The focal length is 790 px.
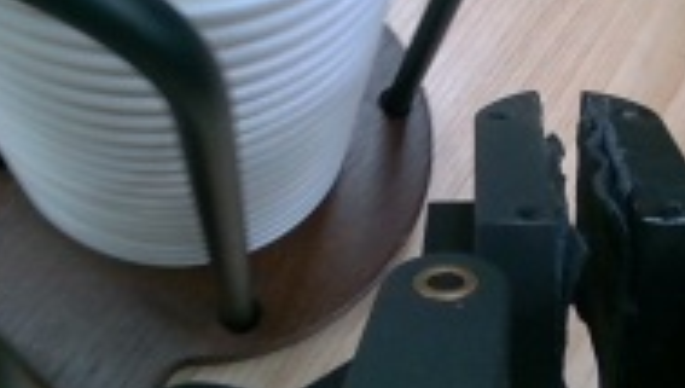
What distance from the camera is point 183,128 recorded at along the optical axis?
0.287 ft

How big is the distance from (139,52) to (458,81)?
0.15m

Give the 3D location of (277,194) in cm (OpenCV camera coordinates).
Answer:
(-1.2, 0.0, 16.3)

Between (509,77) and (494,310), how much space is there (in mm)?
166

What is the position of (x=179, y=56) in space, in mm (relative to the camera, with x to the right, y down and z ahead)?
(-15, -13, 77)

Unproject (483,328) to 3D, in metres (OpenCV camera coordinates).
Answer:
(0.011, 0.011, 0.063)

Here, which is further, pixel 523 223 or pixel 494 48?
pixel 494 48

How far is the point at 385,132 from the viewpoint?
7.81 inches

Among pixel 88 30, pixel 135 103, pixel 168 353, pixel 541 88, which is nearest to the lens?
pixel 88 30

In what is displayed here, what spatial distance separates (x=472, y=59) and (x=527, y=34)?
20 mm

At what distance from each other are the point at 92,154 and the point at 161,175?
0.01m

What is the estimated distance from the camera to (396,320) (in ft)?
0.21

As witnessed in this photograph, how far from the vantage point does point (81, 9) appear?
0.07 meters

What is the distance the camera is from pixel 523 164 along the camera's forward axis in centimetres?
8.1

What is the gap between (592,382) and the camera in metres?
0.19

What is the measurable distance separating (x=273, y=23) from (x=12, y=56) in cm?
3.5

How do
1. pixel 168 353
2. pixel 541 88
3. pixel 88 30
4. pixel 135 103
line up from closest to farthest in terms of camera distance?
pixel 88 30
pixel 135 103
pixel 168 353
pixel 541 88

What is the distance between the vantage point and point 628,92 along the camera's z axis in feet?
0.74

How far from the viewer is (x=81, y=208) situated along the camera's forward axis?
0.16 meters

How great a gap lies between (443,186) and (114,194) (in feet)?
0.29

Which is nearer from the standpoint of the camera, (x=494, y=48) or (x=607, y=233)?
(x=607, y=233)

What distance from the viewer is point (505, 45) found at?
22.5 cm

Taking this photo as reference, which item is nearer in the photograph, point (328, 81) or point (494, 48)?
point (328, 81)
